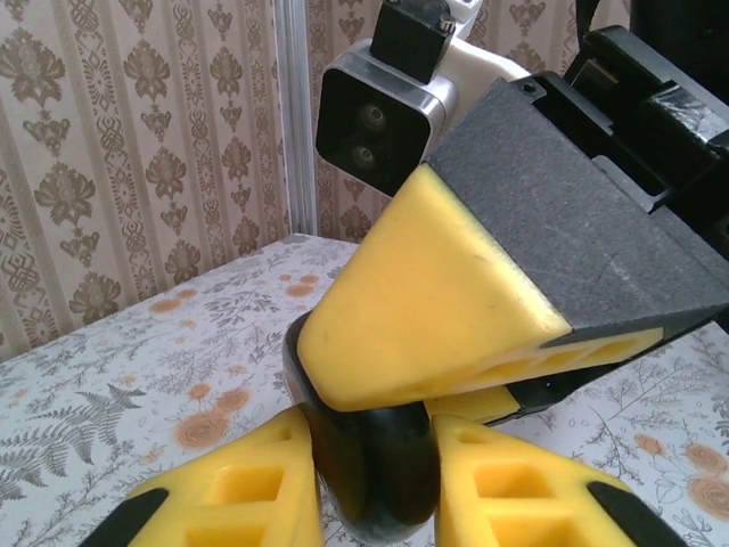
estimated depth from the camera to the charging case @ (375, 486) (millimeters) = 70
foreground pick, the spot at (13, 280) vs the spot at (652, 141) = spot at (652, 141)
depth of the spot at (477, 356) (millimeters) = 61
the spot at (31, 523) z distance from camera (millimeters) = 300
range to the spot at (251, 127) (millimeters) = 762
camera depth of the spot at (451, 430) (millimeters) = 80
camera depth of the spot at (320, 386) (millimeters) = 72
